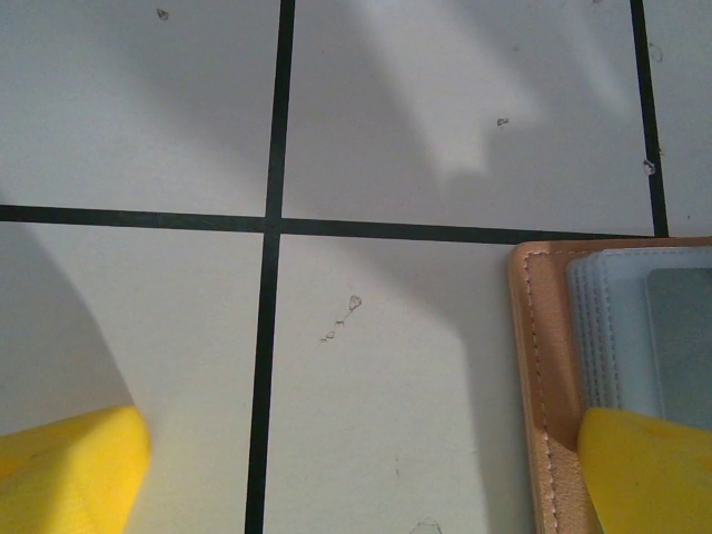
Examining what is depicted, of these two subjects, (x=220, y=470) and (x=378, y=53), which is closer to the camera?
(x=220, y=470)

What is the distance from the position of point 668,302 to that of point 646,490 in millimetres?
44

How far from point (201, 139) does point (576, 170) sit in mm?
97

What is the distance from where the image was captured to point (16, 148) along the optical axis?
10.5cm

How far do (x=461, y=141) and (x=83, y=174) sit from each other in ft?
0.308

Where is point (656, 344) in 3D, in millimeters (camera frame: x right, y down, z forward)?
(67, 16, 96)

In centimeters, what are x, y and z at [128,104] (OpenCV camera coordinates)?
(-5.6, -4.1, 10.9)

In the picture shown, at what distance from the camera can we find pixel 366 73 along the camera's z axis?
115 mm

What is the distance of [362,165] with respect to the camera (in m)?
0.111

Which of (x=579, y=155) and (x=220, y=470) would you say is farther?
(x=579, y=155)

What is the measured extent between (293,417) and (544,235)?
0.075 meters

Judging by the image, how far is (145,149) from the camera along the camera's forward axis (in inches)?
4.22

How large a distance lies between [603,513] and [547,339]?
3.5 centimetres

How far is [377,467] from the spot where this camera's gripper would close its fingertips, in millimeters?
11

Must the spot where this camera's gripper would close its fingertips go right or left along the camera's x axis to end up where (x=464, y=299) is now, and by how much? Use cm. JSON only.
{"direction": "right", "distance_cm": 2.5}

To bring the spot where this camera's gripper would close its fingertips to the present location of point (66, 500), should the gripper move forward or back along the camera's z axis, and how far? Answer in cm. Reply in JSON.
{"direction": "back", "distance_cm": 2.4}

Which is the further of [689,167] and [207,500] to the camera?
[689,167]

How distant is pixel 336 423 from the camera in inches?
3.88

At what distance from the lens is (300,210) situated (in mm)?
107

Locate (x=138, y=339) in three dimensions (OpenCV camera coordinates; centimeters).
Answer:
(-4.9, 1.6, 9.9)

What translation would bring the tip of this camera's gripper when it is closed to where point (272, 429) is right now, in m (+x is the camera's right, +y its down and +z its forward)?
(-0.020, 0.001, 0.004)

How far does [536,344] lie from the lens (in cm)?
10.0

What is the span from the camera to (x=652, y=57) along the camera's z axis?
12.3 centimetres

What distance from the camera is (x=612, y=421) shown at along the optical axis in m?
0.083
